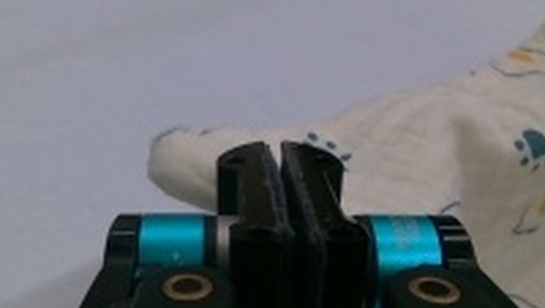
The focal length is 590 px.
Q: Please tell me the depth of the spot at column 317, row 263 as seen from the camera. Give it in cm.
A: 7.9
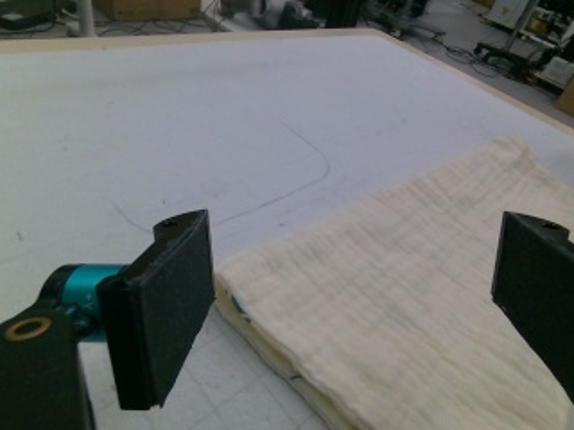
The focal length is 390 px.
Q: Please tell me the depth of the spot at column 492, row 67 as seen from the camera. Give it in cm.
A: 302.2
